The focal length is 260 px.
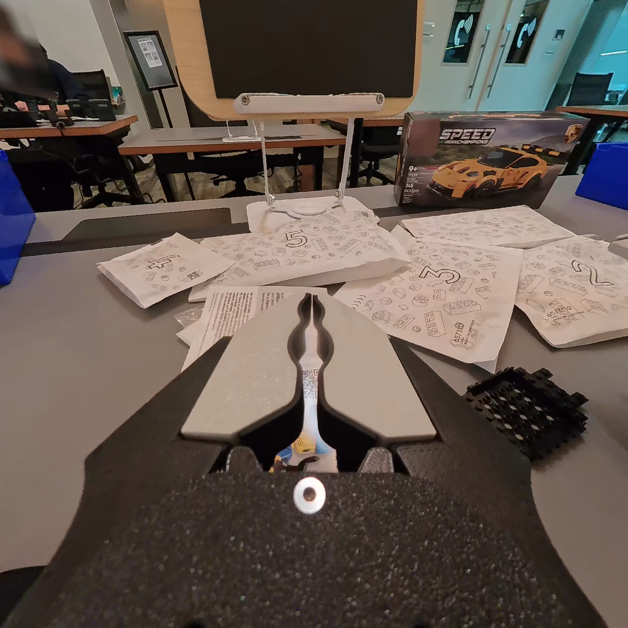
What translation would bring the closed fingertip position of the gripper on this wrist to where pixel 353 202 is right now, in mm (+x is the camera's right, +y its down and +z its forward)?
(80, -216, 388)

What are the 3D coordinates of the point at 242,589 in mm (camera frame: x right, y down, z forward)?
(-11, 40, 39)

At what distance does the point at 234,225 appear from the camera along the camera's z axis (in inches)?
17.82

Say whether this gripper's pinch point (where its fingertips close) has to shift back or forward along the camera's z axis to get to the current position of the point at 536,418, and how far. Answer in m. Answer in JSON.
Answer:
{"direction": "forward", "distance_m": 0.039}

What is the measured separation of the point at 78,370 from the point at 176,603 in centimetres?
24.9

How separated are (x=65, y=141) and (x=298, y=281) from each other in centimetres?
168.2

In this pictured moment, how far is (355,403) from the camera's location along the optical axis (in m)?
0.07

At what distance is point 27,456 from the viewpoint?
0.17 m

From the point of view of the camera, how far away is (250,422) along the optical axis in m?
0.07

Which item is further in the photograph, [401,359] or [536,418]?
[536,418]

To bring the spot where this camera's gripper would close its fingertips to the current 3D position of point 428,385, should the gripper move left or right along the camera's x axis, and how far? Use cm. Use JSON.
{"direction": "right", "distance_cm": 3.4}

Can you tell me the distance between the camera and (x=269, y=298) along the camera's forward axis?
27.5 centimetres

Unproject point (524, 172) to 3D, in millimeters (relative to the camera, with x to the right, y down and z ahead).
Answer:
(366, -246, 458)

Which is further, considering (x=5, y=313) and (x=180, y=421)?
(x=5, y=313)

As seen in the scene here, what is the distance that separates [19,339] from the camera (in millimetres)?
244

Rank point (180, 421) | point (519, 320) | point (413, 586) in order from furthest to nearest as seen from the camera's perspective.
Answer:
point (519, 320), point (180, 421), point (413, 586)

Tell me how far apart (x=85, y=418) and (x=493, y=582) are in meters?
0.24

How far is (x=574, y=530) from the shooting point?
5.41 inches

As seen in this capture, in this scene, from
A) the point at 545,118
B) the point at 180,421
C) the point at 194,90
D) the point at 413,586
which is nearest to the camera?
the point at 413,586

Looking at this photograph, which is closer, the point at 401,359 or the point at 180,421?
the point at 180,421

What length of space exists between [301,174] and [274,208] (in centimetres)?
257.4

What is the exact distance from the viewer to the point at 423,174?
0.48m

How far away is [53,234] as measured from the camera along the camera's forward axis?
42.4 cm

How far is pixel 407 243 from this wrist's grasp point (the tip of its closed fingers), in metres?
0.27

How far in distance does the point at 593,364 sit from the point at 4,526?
41.2 centimetres

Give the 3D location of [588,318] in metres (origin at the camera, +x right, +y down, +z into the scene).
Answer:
(0.249, 0.004, 0.239)

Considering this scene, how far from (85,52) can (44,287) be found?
4519mm
